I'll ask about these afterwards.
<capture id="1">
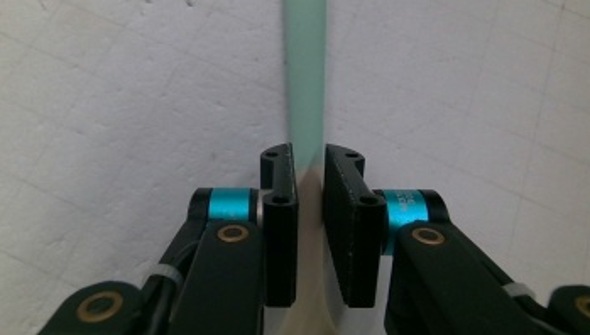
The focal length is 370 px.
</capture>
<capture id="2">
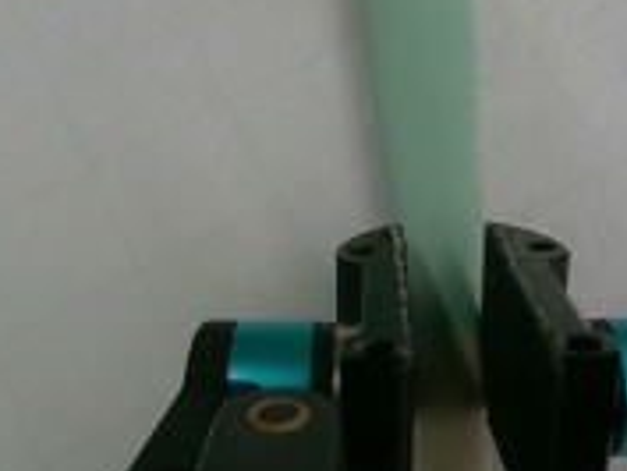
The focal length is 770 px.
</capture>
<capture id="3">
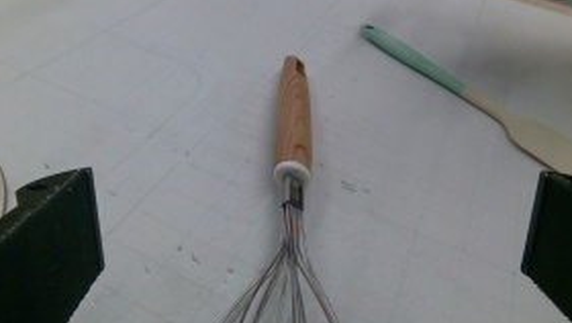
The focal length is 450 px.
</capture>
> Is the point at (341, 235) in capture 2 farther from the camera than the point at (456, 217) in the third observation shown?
No.
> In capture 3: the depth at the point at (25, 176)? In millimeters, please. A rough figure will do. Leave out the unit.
213
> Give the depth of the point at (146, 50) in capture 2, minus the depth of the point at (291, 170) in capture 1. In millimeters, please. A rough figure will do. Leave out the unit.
45
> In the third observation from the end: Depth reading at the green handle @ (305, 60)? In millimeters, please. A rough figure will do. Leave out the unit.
126
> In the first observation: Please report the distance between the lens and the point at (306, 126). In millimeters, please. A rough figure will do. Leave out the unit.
115
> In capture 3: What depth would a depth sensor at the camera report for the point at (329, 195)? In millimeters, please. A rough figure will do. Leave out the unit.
235
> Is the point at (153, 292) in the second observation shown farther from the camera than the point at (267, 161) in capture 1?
Yes.
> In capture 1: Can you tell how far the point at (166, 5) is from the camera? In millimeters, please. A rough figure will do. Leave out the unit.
125
